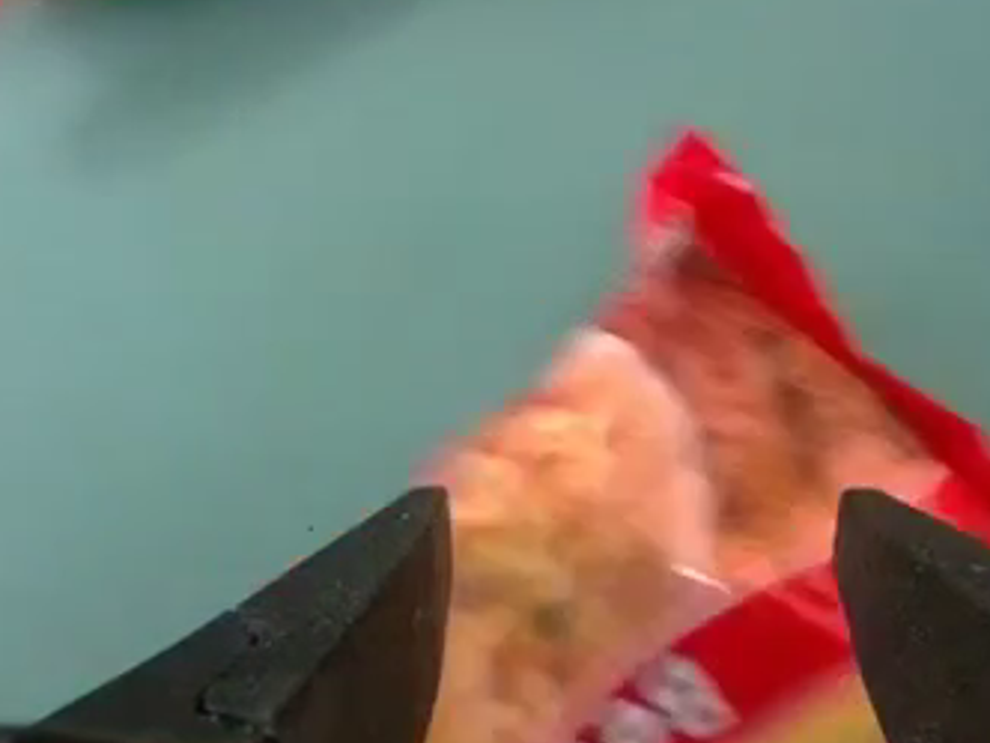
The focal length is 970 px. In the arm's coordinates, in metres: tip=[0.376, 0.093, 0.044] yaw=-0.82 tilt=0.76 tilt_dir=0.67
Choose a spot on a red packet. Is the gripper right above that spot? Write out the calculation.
Red packet: pixel (717, 574)
Where the gripper would land: (636, 551)
Error right in the image ≈ 0.010 m
Error up in the image ≈ -0.002 m
Image right, in the arm's axes = (cos(yaw), sin(yaw)) = (cos(-0.82), sin(-0.82)) = (0.682, -0.731)
Image up, in the arm's axes = (-sin(yaw), cos(yaw)) = (0.731, 0.682)
Move = error right × image right + error up × image up = 0.010 × (0.682, -0.731) + (-0.002) × (0.731, 0.682) = (0.005, -0.009) m
Goal = tip + move = (0.376, 0.093) + (0.005, -0.009) = (0.381, 0.084) m
Distance to move = √(0.005² + (-0.009)²) = 0.010 m
Lined up (within 0.02 m)? 0.010 < 0.02, so yes
